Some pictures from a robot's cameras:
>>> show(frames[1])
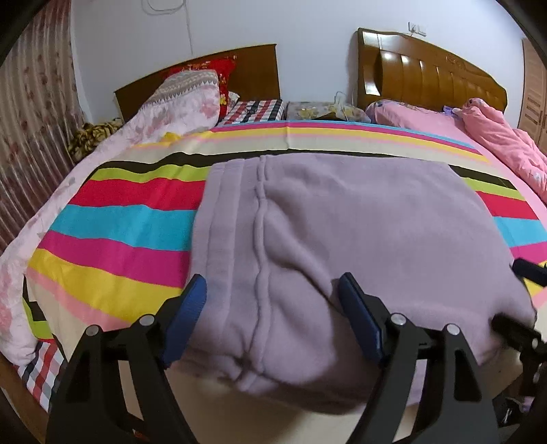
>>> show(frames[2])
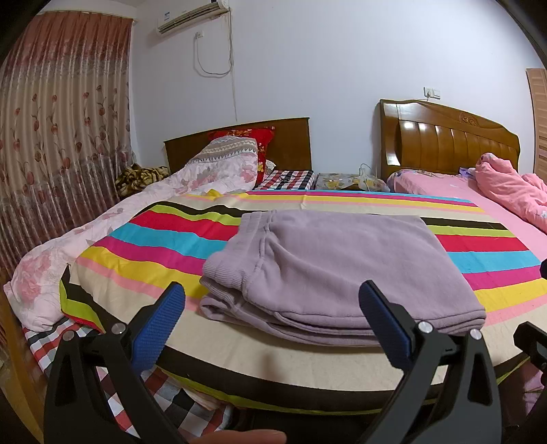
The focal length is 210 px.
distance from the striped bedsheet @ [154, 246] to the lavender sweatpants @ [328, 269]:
33.5 centimeters.
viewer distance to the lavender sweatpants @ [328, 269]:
21.8 centimeters.
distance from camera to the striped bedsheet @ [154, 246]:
37.4 centimeters.
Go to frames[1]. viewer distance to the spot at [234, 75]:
127.7 centimeters.
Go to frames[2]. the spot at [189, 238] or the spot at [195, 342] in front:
The spot at [195, 342].
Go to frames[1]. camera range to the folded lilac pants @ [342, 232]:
13.1 centimeters.
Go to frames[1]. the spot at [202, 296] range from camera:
10.6 centimeters.
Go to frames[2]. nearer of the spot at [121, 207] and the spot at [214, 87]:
The spot at [121, 207].
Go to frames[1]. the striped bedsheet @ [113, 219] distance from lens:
23.8 centimeters.
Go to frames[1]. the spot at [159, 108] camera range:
106.6 centimeters.
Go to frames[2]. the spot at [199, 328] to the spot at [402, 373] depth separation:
8.2 centimeters.
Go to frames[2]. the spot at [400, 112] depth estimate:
128.3 centimeters.
